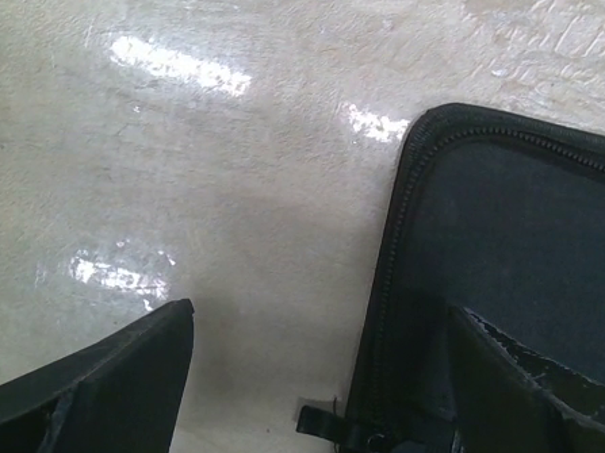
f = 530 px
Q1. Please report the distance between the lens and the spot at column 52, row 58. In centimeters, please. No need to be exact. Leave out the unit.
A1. 15

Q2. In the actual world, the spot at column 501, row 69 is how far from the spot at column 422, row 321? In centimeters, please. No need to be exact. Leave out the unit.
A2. 8

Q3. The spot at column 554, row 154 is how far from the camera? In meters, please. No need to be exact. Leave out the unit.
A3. 0.14

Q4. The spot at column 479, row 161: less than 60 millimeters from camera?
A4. no

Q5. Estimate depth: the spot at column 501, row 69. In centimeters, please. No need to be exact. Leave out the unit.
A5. 15

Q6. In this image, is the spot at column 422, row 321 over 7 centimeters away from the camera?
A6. yes

